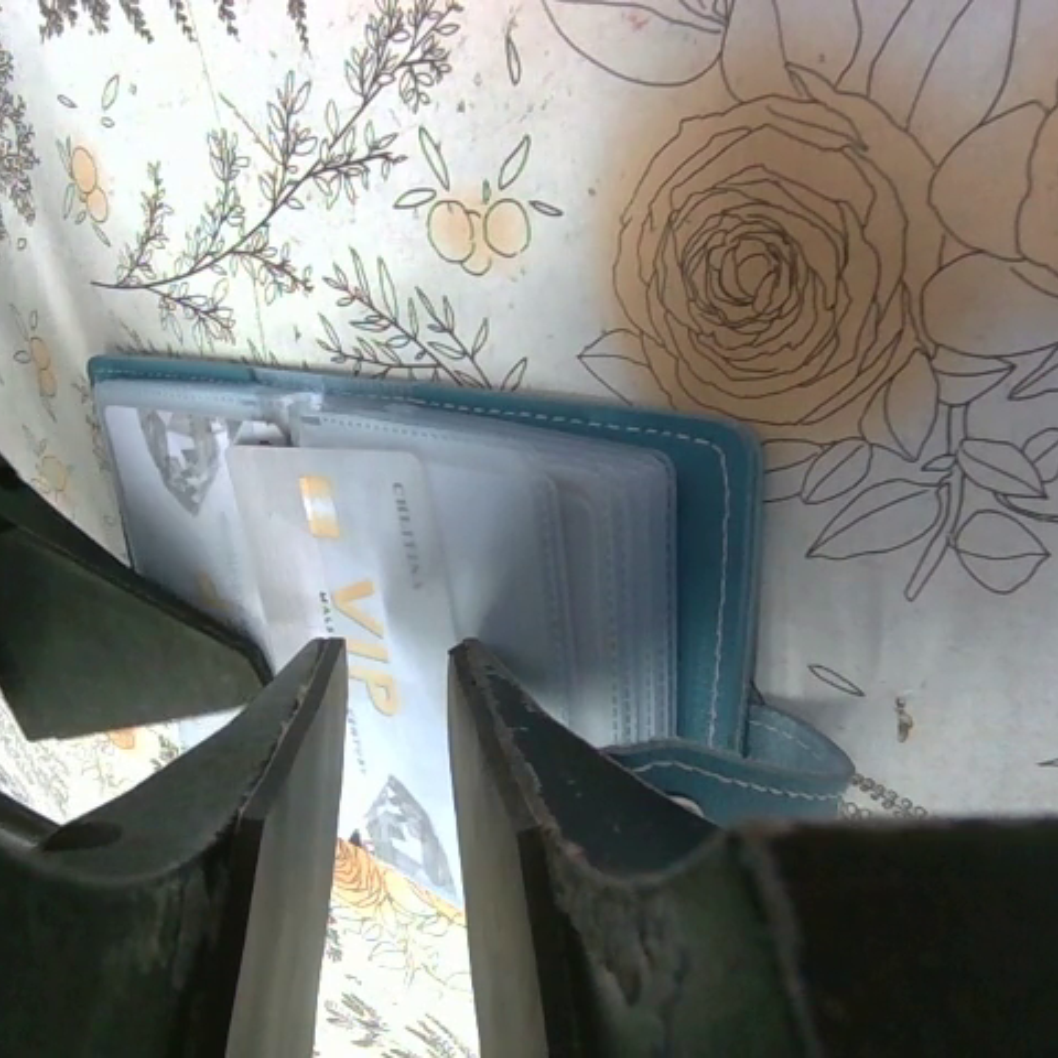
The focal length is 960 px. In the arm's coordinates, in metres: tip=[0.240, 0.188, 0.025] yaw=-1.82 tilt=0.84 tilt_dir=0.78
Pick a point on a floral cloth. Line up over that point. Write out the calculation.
Floral cloth: pixel (915, 230)
Spot straight below the gripper: (437, 632)
Offset right in the picture ≈ 0.054 m
Offset up in the picture ≈ 0.067 m
Picture right, in the arm's axes = (cos(yaw), sin(yaw)) = (cos(-1.82), sin(-1.82)) = (-0.247, -0.969)
Picture up, in the arm's axes = (-sin(yaw), cos(yaw)) = (0.969, -0.247)
Move = offset right · picture right + offset up · picture up = 0.054 · (-0.247, -0.969) + 0.067 · (0.969, -0.247) = (0.052, -0.069) m
Goal = tip + move = (0.240, 0.188) + (0.052, -0.069) = (0.292, 0.119) m
Distance to move = √(0.052² + (-0.069)²) = 0.086 m
Lined up to begin with (within 0.02 m)? 0.086 ≥ 0.02, so no
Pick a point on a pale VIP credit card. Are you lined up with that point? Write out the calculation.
Pale VIP credit card: pixel (331, 505)
Spot straight below the gripper: (437, 632)
Offset right in the picture ≈ -0.024 m
Offset up in the picture ≈ 0.014 m
Picture right, in the arm's axes = (cos(yaw), sin(yaw)) = (cos(-1.82), sin(-1.82)) = (-0.247, -0.969)
Picture up, in the arm's axes = (-sin(yaw), cos(yaw)) = (0.969, -0.247)
Move = offset right · picture right + offset up · picture up = -0.024 · (-0.247, -0.969) + 0.014 · (0.969, -0.247) = (0.019, 0.020) m
Goal = tip + move = (0.240, 0.188) + (0.019, 0.020) = (0.259, 0.208) m
Distance to move = √(0.019² + 0.020²) = 0.028 m
Lined up (within 0.02 m)? 0.028 ≥ 0.02, so no
